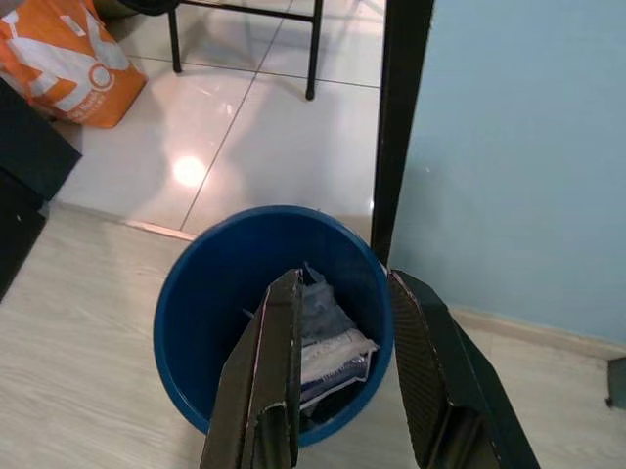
Need depth of pixel 414,93 from the camera. Report lengths in m.

0.294 metres.

Distance of pixel 82,96 from the lens? Report lengths in m.

0.945 metres.

how far apart pixel 274,145 and pixel 414,93
Report lengths in m.

0.709 metres.

Estimate depth: pixel 20,23. Report lengths in m.

0.790 metres.

depth from camera for pixel 84,243
Report lengths in m.

0.904 metres.

Estimate the camera's range to pixel 274,145. Report lengths in m.

0.974 metres.

Could you figure out which of pixel 423,149 and pixel 90,75 is farther away?

Pixel 90,75.

